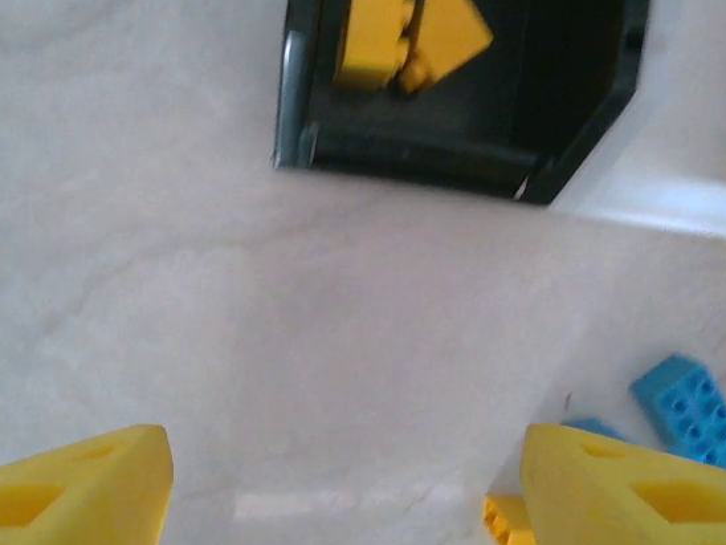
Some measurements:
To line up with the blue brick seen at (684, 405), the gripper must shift right.
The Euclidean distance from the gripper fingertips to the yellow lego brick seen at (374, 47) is 15.2 centimetres.
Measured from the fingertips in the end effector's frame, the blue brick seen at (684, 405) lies 16.6 centimetres right, 10.3 centimetres down and 12.5 centimetres forward.
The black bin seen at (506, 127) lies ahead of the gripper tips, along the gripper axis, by 18.4 centimetres.
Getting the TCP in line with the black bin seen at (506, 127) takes 7.9 centimetres right and 1.8 centimetres up.
